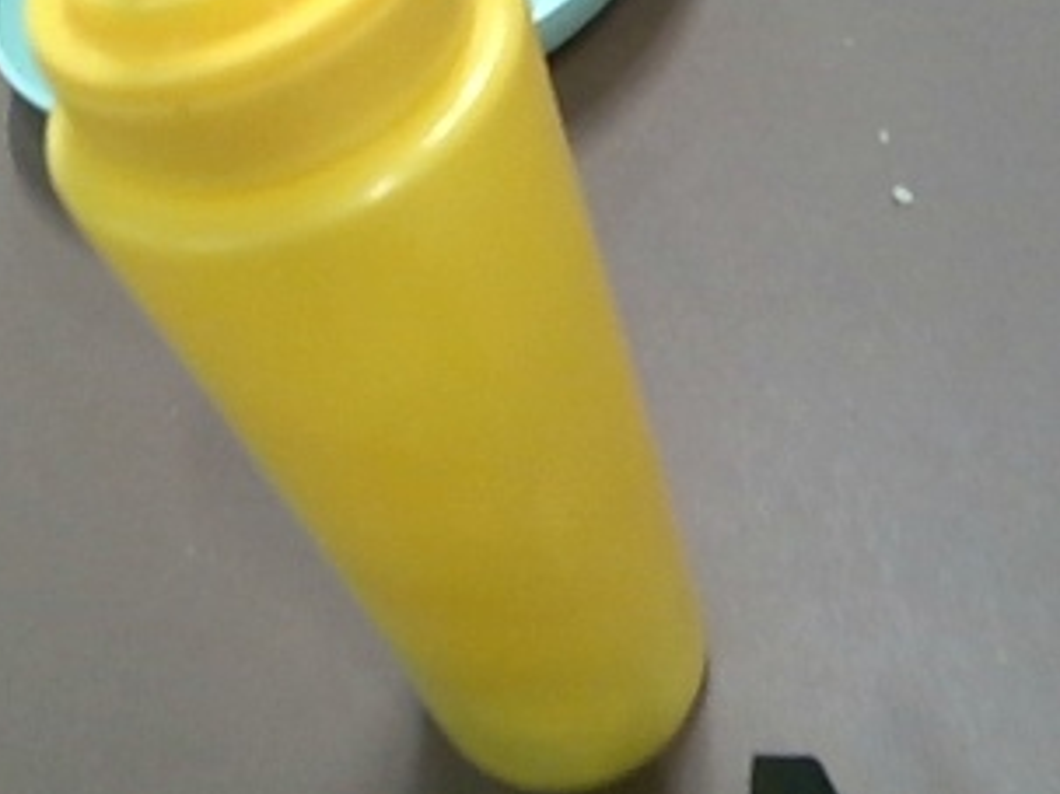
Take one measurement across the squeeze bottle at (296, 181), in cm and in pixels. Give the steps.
Physical size: about 4.3 cm
Endpoints: (138, 296), (526, 16)
Size in pixels = sqrt((526 - 138)^2 + (296 - 16)^2) = 478 px
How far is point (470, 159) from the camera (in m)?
0.12
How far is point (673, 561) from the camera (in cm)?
19.5
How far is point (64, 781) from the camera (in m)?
0.24
